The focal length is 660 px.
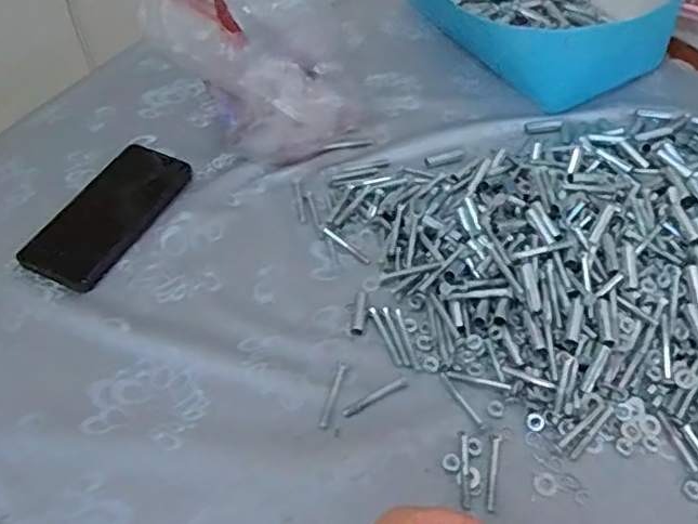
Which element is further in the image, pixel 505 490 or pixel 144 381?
pixel 144 381

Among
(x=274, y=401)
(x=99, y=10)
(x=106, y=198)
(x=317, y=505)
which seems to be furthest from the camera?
(x=99, y=10)

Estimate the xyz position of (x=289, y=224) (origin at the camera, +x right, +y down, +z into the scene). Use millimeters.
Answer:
(-56, -35, 621)

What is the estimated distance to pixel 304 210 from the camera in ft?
2.082

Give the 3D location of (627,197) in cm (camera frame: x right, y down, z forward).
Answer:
(25.2, -5.8, 58.9)

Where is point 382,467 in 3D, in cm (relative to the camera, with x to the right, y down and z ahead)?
(2.4, 14.9, 47.8)

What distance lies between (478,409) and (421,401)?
4.4cm

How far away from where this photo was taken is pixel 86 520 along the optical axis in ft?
1.486

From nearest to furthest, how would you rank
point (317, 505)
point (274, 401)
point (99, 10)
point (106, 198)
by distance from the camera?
point (317, 505) < point (274, 401) < point (106, 198) < point (99, 10)

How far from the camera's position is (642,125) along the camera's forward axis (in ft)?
2.311

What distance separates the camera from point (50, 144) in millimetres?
672

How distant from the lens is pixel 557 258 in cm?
55.5

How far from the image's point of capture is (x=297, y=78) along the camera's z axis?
0.608m

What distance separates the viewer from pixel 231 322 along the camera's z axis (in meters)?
0.555

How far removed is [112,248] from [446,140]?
351 mm

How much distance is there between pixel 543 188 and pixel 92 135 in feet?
1.490

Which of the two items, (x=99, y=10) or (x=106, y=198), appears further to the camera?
(x=99, y=10)

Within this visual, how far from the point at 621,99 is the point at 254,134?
422 mm

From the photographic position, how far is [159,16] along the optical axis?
521 millimetres

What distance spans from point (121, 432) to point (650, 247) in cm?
44.9

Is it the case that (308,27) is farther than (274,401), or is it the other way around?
(308,27)

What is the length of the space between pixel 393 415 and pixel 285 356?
0.098 metres

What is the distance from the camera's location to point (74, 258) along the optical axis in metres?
0.586
